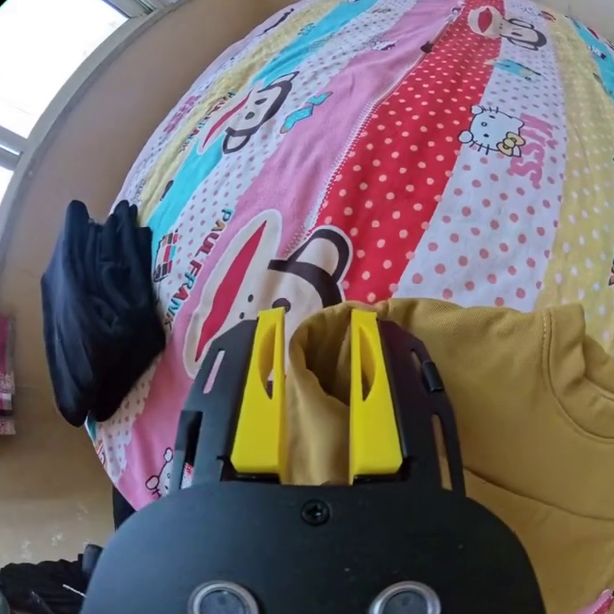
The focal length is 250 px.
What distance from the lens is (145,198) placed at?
41.9cm

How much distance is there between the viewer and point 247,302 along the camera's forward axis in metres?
0.25

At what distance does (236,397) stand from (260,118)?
0.42 meters

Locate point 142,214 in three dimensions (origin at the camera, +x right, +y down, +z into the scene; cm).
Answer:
(-32.2, -18.4, 40.8)

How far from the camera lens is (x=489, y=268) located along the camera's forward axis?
16.5cm

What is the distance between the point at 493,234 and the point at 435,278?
6.7 centimetres

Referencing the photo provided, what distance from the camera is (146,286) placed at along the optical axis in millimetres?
305

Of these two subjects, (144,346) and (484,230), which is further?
(144,346)

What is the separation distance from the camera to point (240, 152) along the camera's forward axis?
1.062 ft

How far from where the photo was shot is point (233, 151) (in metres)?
0.33

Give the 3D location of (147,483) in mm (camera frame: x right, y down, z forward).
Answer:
(-225, 240, 249)

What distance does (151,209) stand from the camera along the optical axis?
1.301ft

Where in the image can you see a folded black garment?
[98,308]

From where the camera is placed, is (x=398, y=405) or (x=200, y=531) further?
(x=398, y=405)

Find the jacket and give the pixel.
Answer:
(563,419)

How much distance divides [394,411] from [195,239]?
0.32m

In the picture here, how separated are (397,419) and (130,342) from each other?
30.1cm

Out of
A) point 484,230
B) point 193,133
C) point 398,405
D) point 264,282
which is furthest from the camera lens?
point 193,133

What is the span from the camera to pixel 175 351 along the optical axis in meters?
0.28
